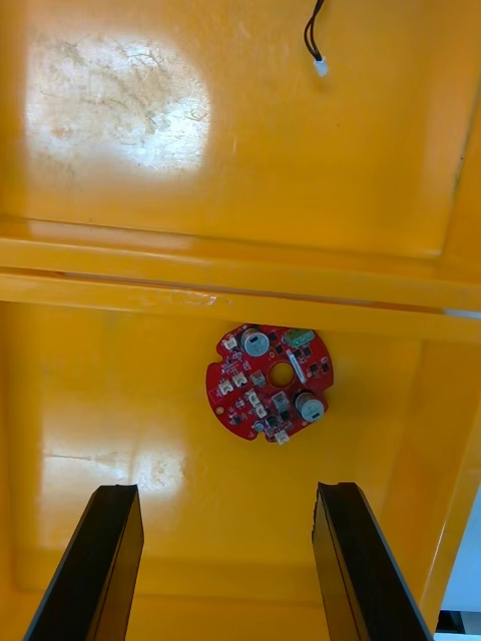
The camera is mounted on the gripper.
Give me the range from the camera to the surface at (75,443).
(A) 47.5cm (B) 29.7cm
(B)
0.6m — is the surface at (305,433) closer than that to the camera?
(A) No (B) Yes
(B)
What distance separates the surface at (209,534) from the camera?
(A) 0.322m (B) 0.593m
(A)
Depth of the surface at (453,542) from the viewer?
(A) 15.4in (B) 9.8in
(B)
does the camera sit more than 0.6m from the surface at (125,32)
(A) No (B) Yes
(A)
